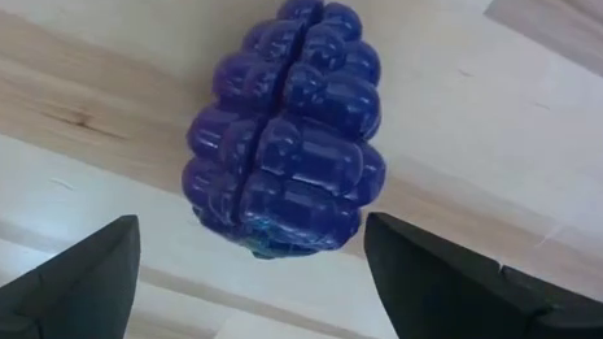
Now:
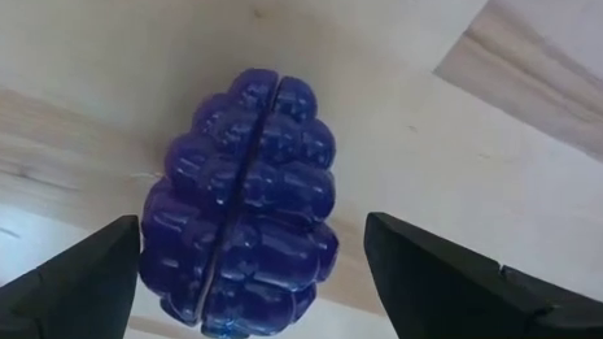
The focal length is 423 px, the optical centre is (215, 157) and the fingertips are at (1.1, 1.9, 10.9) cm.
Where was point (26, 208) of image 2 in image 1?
[83, 159]
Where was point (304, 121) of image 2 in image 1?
[349, 42]
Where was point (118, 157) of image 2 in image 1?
[168, 104]
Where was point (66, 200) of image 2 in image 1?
[119, 150]
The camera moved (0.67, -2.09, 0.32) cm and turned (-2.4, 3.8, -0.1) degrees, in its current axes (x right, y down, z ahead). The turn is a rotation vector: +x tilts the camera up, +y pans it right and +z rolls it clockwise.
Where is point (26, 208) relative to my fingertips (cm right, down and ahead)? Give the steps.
Same point in image 1: (83, 159)
Lens distortion: small
Corrected for the turn = (83, 159) rotated by (2.4, -3.8, 0.1) degrees = (51, 141)
Disparity in y = 141 - 208 = -67 px
Pixels from centre = 141 - 157 = -16 px
Depth = (focal length · move down - pixels from centre · move ahead) / disparity = (423 · (-2.09) - (-16) · 0.32) / (-67) = (-884.07 - (-5.12)) / (-67) = -878.95 / (-67) = 13.1 cm
Right of the camera = (x - centre x) · depth / focal length = (26 - 215) · 13.1 / 423 = -5.9 cm
Down from the camera = (y - centre y) · depth / focal length = (208 - 157) · 13.1 / 423 = 1.6 cm
Offset = (right, down, depth) - fingertips = (-5.9, 1.6, 13.1) - (1.1, 1.9, 10.9) = (-7.0, -0.3, 2.2) cm
If I closed now, would that point be between the fingertips? no
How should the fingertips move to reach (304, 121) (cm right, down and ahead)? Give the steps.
Same point in image 1: (349, 42)
Lens distortion: small
Corrected for the turn = (349, 42) rotated by (2.4, -3.8, 0.1) degrees = (320, 25)
Disparity in y = 25 - 121 = -96 px
Pixels from centre = 25 - 157 = -132 px
Depth = (focal length · move down - pixels from centre · move ahead) / disparity = (423 · (-2.09) - (-132) · 0.32) / (-96) = (-884.07 - (-42.24)) / (-96) = -841.83 / (-96) = 8.8 cm
Right of the camera = (x - centre x) · depth / focal length = (304 - 215) · 8.8 / 423 = 1.9 cm
Down from the camera = (y - centre y) · depth / focal length = (121 - 157) · 8.8 / 423 = -0.7 cm
Offset = (right, down, depth) - fingertips = (1.9, -0.7, 8.8) - (1.1, 1.9, 10.9) = (0.8, -2.6, -2.1) cm
If I closed now, would that point be between the fingertips? no
